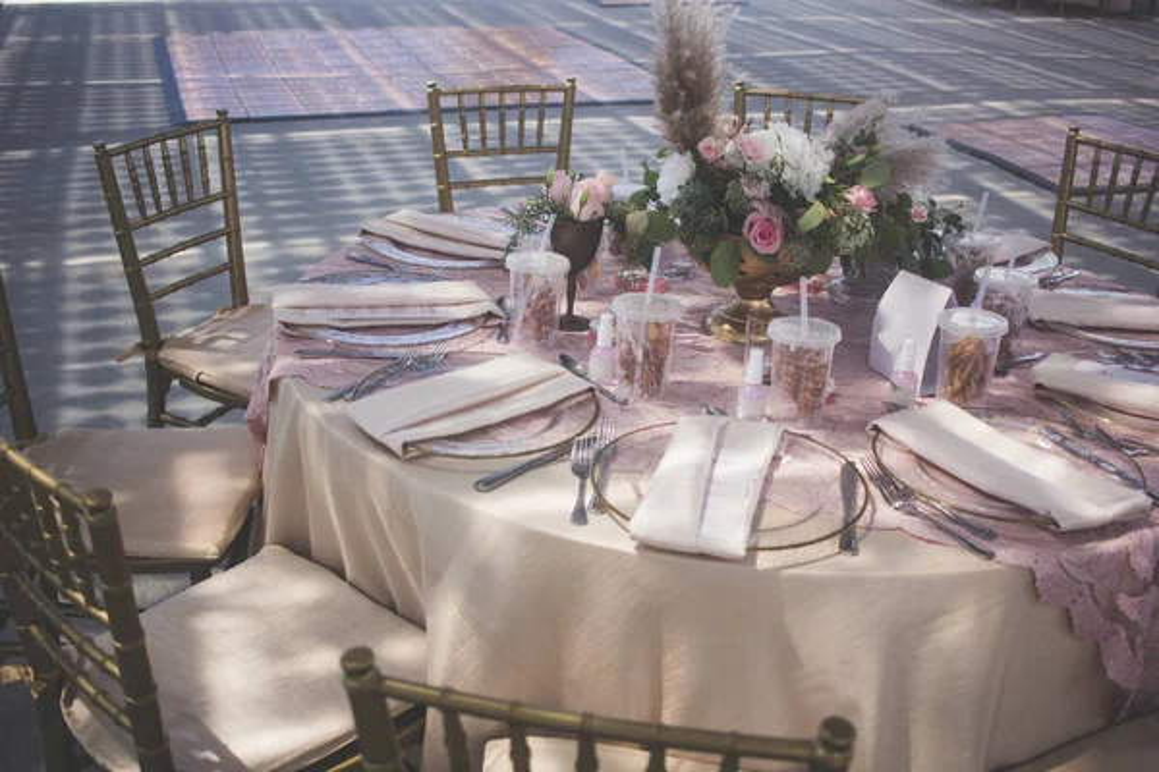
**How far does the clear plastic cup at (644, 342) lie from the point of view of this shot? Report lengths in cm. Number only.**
226.6

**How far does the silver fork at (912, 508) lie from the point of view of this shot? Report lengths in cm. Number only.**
203.8

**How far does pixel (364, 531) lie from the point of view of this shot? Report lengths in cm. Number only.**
225.4

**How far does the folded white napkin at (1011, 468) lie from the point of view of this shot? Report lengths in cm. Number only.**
208.2

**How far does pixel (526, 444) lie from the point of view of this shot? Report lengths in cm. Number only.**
216.4

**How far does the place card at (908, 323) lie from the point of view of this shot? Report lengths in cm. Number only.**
233.4

